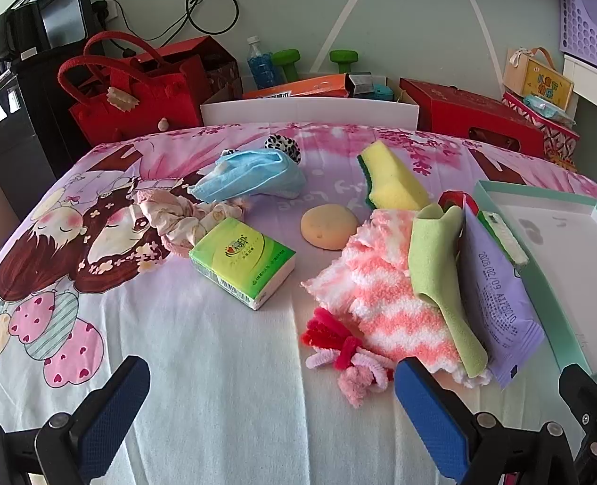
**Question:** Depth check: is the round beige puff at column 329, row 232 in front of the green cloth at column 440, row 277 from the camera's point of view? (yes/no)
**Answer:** no

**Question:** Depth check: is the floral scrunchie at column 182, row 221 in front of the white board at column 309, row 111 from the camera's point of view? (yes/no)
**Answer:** yes

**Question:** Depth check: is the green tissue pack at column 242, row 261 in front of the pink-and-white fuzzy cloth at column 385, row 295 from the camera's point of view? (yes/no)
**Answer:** no

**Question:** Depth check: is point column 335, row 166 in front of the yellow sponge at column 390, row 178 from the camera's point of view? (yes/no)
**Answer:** no

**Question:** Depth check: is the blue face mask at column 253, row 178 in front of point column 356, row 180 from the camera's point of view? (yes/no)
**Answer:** yes

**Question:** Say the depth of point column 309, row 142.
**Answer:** 15.5 in

